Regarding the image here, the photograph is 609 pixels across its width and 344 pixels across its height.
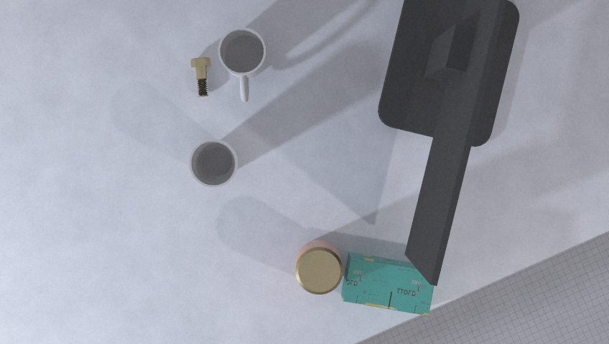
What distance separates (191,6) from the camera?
1.79 m

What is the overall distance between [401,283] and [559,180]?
290mm

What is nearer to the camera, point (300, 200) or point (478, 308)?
point (300, 200)

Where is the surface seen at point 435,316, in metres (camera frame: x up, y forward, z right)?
(-0.294, 2.490, 0.266)

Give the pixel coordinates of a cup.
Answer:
(213, 163)

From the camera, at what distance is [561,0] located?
179.2cm

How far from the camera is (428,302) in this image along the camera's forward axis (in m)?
1.73

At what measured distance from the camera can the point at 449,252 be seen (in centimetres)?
180.3

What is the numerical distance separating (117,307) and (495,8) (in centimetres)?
75.1

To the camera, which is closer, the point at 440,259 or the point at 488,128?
the point at 440,259

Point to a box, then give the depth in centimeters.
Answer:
(386, 284), 172.5 centimeters

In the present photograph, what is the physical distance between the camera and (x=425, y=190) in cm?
165.4

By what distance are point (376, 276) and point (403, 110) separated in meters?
0.25

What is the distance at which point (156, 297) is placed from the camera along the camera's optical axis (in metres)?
1.80

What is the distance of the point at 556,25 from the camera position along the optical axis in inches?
70.59

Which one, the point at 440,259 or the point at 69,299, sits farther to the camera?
the point at 69,299

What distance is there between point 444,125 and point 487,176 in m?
0.21

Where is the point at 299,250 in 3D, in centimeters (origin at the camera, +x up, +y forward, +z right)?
(-11.5, 178.4, -0.7)

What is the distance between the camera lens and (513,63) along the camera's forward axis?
5.888ft
